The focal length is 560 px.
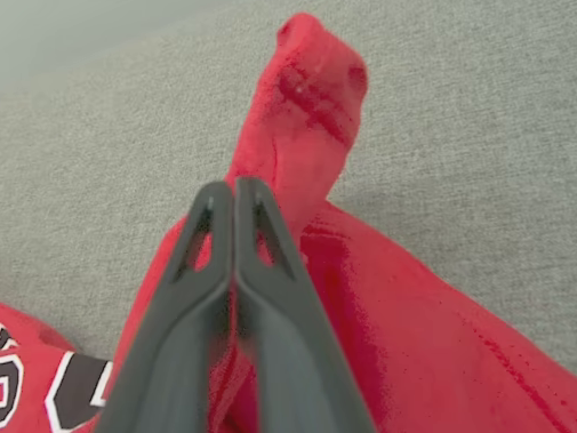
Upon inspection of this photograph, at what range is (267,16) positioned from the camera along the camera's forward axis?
1.106ft

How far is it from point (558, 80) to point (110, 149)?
22.0 centimetres

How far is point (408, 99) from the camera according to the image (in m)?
0.24

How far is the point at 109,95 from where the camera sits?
0.35 m

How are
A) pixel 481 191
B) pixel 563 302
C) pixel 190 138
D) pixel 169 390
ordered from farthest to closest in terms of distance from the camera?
pixel 190 138 → pixel 481 191 → pixel 563 302 → pixel 169 390

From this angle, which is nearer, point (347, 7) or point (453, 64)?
point (453, 64)

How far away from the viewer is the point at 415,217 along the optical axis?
0.680ft

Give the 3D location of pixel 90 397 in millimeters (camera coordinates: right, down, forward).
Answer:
(-64, 59, 184)

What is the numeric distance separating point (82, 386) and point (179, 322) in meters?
0.13

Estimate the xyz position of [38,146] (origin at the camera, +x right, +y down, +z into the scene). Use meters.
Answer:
(-0.160, -0.044, 0.343)

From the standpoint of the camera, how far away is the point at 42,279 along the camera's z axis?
0.873 feet

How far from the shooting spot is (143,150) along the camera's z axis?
29.4 cm

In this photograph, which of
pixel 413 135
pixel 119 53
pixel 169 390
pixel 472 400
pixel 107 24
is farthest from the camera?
pixel 107 24

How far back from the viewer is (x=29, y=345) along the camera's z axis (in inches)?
7.97

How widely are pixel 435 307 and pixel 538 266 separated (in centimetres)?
4.2

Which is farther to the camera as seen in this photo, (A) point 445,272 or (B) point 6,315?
(B) point 6,315

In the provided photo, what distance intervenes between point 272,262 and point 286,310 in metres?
0.01

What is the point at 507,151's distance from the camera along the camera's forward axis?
20.9 cm

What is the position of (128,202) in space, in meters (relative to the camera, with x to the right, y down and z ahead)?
(-0.079, -0.006, 0.272)

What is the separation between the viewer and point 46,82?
1.368ft

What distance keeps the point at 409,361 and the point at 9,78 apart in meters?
0.86
